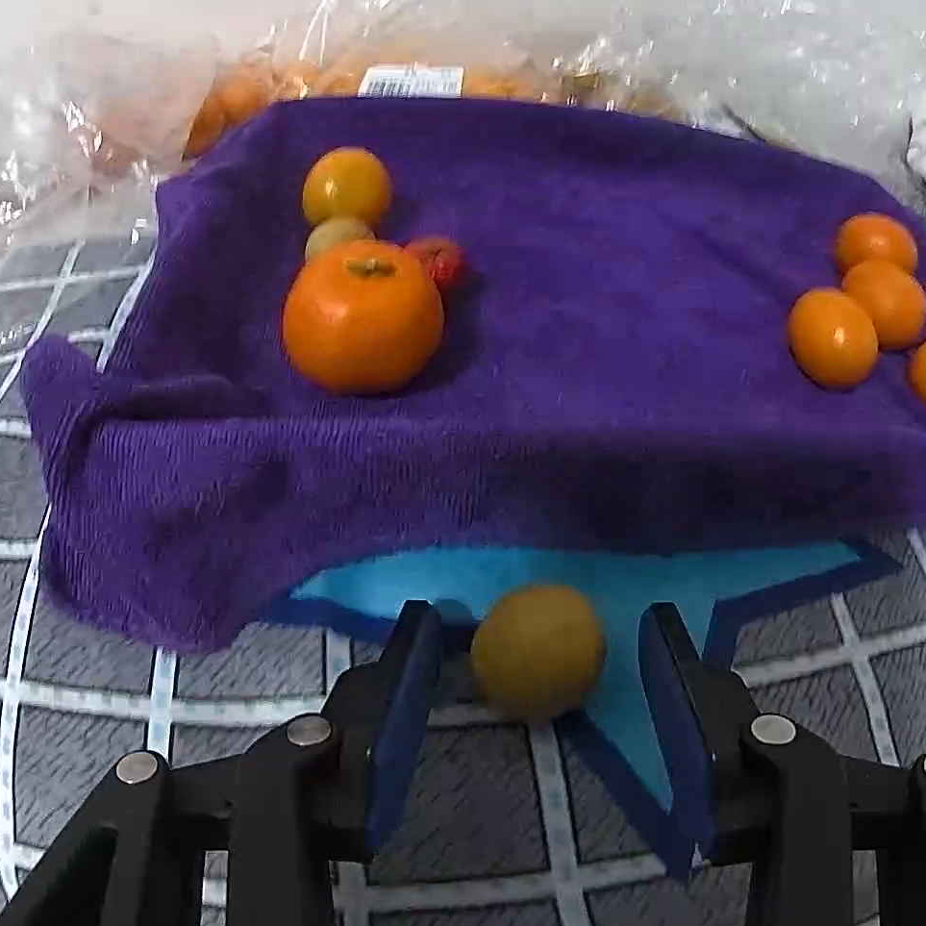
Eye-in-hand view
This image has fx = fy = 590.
Tell me whether the yellowish citrus fruit @ (538, 650) has to head closer to the camera or farther from the camera to reach the purple towel @ (598, 337).
=> farther
Taking the large tangerine as reference, does the purple towel @ (598, 337) lie to the right or left of it in the picture?
=> right
The yellowish citrus fruit @ (538, 650) stays where it is. Does the large tangerine need to be moved left or right to reach it?
=> right
As seen in the frame, should the large tangerine be carried up or down to reach the yellowish citrus fruit @ (538, 650)?
=> down
